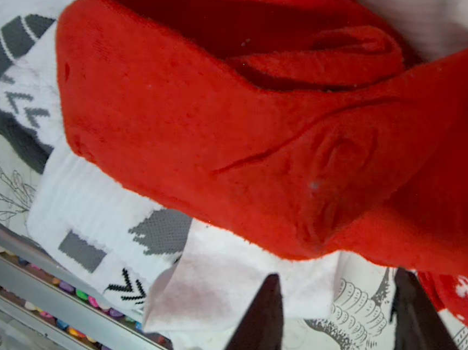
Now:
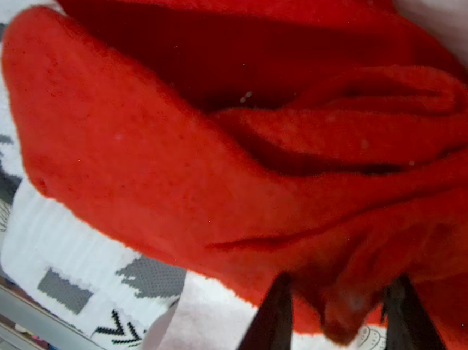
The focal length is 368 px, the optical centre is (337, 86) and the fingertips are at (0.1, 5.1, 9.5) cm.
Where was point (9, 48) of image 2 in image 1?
[66, 26]
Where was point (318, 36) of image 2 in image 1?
[297, 17]
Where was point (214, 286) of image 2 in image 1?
[213, 235]
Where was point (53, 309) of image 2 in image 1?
[69, 270]
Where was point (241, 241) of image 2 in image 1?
[238, 161]
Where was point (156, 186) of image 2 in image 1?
[177, 121]
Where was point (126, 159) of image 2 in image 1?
[153, 104]
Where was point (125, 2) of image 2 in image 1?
out of view
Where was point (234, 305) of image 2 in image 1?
[229, 253]
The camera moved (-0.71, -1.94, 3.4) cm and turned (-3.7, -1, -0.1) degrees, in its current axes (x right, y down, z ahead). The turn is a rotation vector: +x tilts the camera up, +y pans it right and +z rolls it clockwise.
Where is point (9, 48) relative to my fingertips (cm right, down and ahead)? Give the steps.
In image 1: (66, 26)
Lens distortion: small
With the camera's turn undone = (66, 26) rotated by (3.7, 1, 0.1) degrees = (73, 2)
Parallax in x = 73 - 9 = 64 px
Pixels from centre = 73 - 337 = -264 px
Depth = (focal length * move right - pixels from centre * move ahead) / parallax = (368 * (-0.71) - (-264) * 3.4) / 64 = (-261.28 - (-897.6)) / 64 = 636.32 / 64 = 9.9 cm
Right of the camera = (x - centre x) * depth / focal length = (9 - 337) * 9.9 / 368 = -8.8 cm
Down from the camera = (y - centre y) * depth / focal length = (48 - 86) * 9.9 / 368 = -1.0 cm
From the fingertips = (right, down, depth) - fingertips = (-8.8, -1.0, 9.9) - (0.1, 5.1, 9.5) = (-8.9, -6.1, 0.4) cm
Between the fingers? no
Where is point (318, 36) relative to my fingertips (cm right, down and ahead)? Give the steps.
In image 1: (297, 17)
Lens distortion: small, but non-square pixels can throw off triangulation
Depth: about 9.5 cm
Right of the camera = (x - centre x) * depth / focal length = (318 - 337) * 9.5 / 368 = -0.5 cm
Down from the camera = (y - centre y) * depth / focal length = (36 - 86) * 9.5 / 368 = -1.3 cm
From the fingertips = (right, down, depth) - fingertips = (-0.5, -1.3, 9.5) - (0.1, 5.1, 9.5) = (-0.6, -6.4, 0.0) cm
Between the fingers? no
